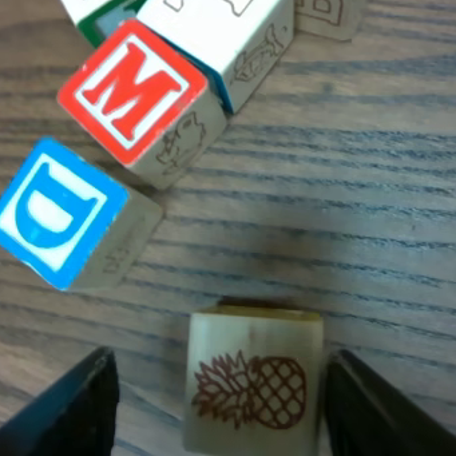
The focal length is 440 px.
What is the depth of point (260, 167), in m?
0.133
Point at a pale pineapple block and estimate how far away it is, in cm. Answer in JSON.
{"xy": [254, 347], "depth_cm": 9.4}
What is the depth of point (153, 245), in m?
0.135
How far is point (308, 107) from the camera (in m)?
0.133
